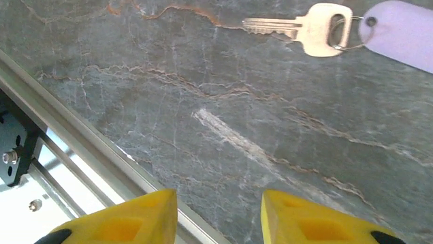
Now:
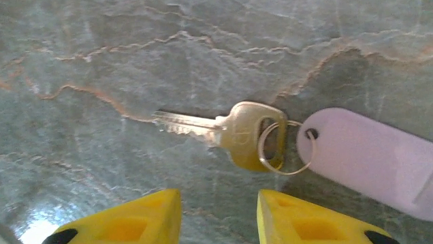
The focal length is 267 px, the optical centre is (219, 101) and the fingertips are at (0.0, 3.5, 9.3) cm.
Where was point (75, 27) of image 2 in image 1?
out of view
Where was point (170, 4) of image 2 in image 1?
out of view
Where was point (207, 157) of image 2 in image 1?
[284, 51]
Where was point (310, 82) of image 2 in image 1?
out of view
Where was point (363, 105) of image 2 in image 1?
[413, 0]
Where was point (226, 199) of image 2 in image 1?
[296, 83]
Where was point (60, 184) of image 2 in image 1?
[152, 87]
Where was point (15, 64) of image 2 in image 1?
out of view
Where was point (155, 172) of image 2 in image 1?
[238, 68]
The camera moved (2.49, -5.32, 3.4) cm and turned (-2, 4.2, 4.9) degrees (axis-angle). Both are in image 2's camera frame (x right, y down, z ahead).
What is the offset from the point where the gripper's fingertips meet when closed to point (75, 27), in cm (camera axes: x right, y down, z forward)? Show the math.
Match in image 1: out of view, so can't triangulate
Estimated depth ≈ 11.7 cm
Right of the camera = (x - centre x) × depth / focal length = (75 - 219) × 11.7 / 267 = -6.3 cm
Down from the camera = (y - centre y) × depth / focal length = (27 - 101) × 11.7 / 267 = -3.2 cm
Offset = (right, down, depth) - fingertips = (-6.3, -3.2, 11.7) - (0.0, 3.5, 9.3) = (-6.3, -6.7, 2.4) cm
If I closed now, would that point be between the fingertips? no
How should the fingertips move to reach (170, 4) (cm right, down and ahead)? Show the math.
Match in image 1: out of view, so can't triangulate
Estimated depth ≈ 9.8 cm
Right of the camera = (x - centre x) × depth / focal length = (170 - 219) × 9.8 / 267 = -1.8 cm
Down from the camera = (y - centre y) × depth / focal length = (4 - 101) × 9.8 / 267 = -3.6 cm
Offset = (right, down, depth) - fingertips = (-1.8, -3.6, 9.8) - (0.0, 3.5, 9.3) = (-1.8, -7.1, 0.5) cm
If I closed now, would that point be between the fingertips? no
